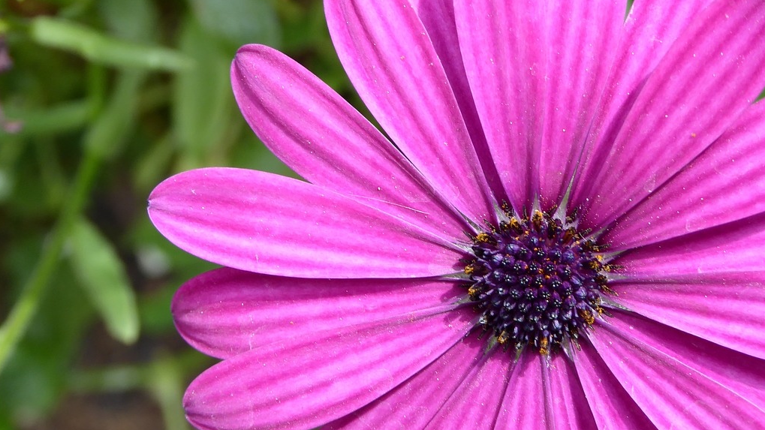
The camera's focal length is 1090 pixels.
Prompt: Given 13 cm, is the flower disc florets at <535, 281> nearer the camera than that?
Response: yes

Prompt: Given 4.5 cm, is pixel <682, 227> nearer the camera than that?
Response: no

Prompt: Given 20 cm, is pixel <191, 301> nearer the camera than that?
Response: yes

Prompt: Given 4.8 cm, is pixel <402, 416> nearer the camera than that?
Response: no

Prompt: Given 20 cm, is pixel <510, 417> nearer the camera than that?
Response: yes

